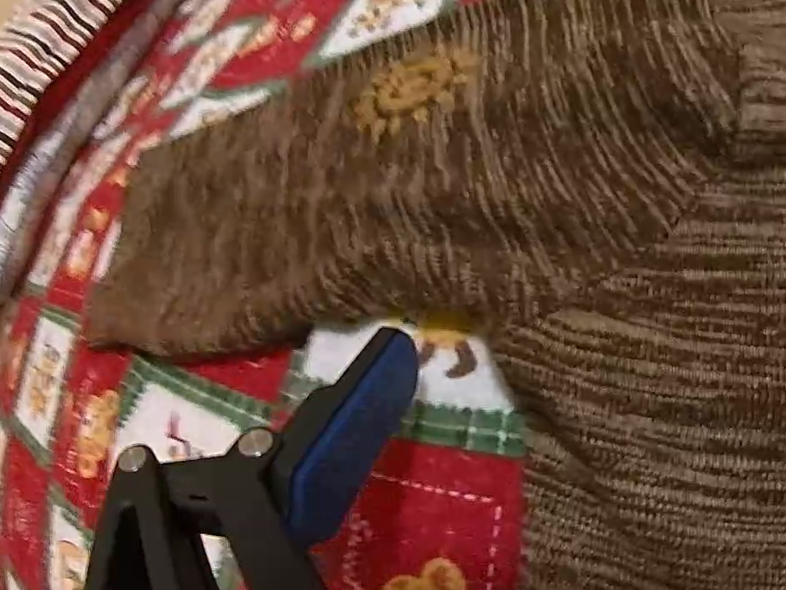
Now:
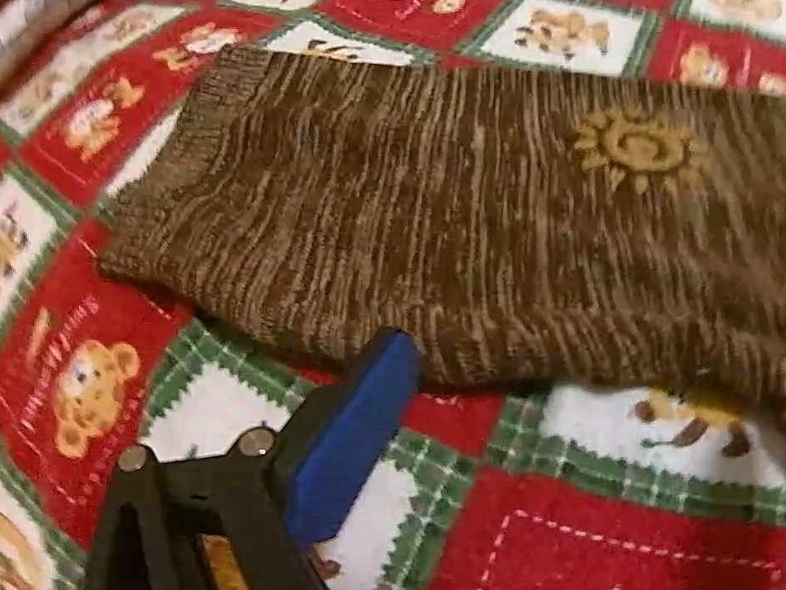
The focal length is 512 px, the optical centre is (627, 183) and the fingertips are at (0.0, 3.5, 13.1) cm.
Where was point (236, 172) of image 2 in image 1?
[151, 242]
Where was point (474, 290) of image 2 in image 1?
[273, 270]
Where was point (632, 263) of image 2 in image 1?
[372, 204]
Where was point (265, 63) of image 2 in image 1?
[167, 152]
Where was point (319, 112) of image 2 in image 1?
[193, 174]
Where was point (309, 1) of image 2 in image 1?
[206, 80]
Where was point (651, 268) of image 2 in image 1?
[379, 205]
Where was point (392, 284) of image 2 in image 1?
[231, 285]
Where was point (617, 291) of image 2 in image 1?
[356, 235]
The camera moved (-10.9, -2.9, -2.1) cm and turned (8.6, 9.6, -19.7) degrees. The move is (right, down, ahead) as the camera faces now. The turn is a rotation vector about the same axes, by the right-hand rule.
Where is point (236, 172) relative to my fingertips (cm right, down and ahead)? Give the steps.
In image 1: (151, 242)
Lens distortion: too large to triangulate
Depth by eye: about 14.6 cm
Right of the camera: about -14.2 cm
Down from the camera: about -0.4 cm
Offset = (right, down, depth) - fingertips = (-14.2, -0.4, 14.6) - (0.0, 3.5, 13.1) = (-14.2, -3.9, 1.5) cm
Would the fingertips close on that exact spot? no
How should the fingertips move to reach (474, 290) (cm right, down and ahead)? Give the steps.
In image 1: (273, 270)
Lens distortion: too large to triangulate
Depth by eye: about 14.2 cm
Right of the camera: about -4.5 cm
Down from the camera: about 3.1 cm
Offset = (right, down, depth) - fingertips = (-4.5, 3.1, 14.2) - (0.0, 3.5, 13.1) = (-4.5, -0.4, 1.1) cm
Would the fingertips close on that exact spot? maybe
